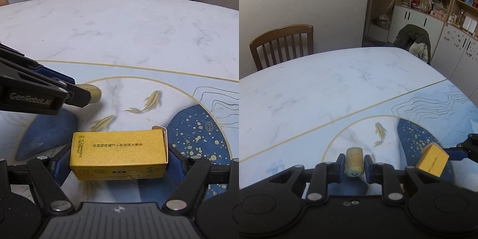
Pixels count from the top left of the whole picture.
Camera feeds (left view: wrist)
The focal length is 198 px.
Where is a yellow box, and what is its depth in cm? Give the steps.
Position in the image: (118, 154)
Edge pixels: (69, 158), (167, 151)
Size in pixels = sqrt((167 - 69)**2 + (158 - 151)**2) = 98 px
Physical size ~ 6.3 cm
Distance = focal length * physical size / size in pixels = 198 * 6.3 / 98 = 12.7 cm
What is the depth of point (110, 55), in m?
0.309
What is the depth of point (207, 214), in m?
0.049
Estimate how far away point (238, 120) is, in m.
0.212
